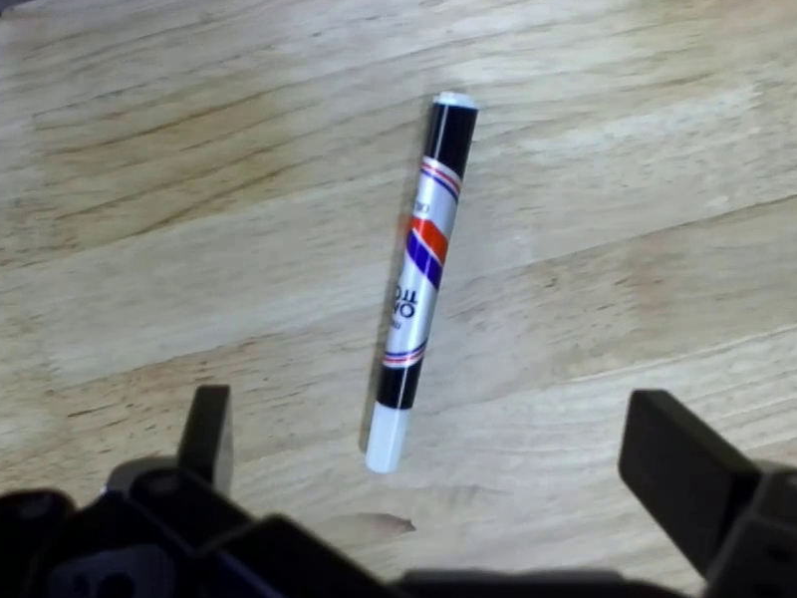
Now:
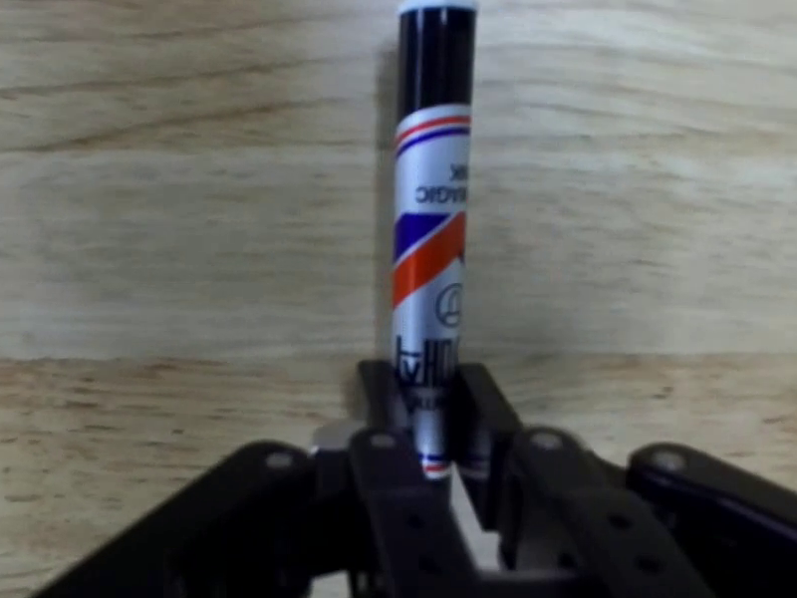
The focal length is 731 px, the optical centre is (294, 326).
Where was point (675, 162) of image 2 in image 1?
[530, 144]
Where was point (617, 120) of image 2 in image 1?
[489, 127]
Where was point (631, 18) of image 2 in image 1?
[483, 63]
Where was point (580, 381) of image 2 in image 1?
[502, 288]
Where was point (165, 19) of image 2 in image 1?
[198, 134]
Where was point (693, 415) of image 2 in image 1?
[574, 291]
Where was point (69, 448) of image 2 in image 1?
hidden
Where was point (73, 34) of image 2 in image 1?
[143, 158]
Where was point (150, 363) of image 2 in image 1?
[241, 343]
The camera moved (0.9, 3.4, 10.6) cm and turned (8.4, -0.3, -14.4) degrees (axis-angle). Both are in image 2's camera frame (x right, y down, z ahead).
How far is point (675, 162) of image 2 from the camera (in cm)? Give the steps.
Same point in image 1: (530, 144)
Lens distortion: small
With the camera's turn undone = (530, 144) rotated by (-8.4, 0.3, 14.4) degrees = (554, 316)
Disparity in y = 316 − 162 = 154 px
Pixels from centre = 316 − 326 = -10 px
Depth = (focal length × move down − pixels from centre × move ahead) ÷ disparity = (731 × 3.4 − (-10) × 10.6) ÷ 154 = (2485.4 − (-106)) ÷ 154 = 2591.4 ÷ 154 = 16.8 cm
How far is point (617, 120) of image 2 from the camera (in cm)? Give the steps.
Same point in image 1: (489, 127)
Lens distortion: small
With the camera's turn undone = (489, 127) rotated by (-8.4, 0.3, 14.4) degrees = (518, 291)
Disparity in y = 291 − 120 = 171 px
Pixels from centre = 291 − 326 = -35 px
Depth = (focal length × move down − pixels from centre × move ahead) ÷ disparity = (731 × 3.4 − (-35) × 10.6) ÷ 171 = (2485.4 − (-371)) ÷ 171 = 2856.4 ÷ 171 = 16.7 cm
